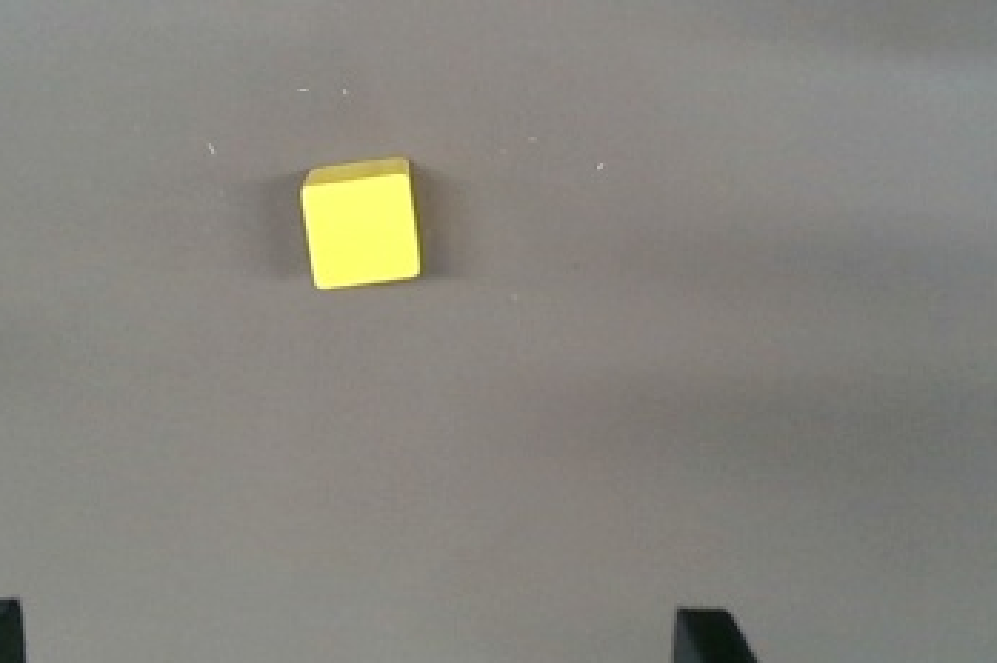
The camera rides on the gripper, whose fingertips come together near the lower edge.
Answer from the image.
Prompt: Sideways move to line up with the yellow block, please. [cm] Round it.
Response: left: 2

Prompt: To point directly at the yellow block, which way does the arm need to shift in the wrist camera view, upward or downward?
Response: up

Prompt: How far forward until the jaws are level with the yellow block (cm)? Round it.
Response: 35

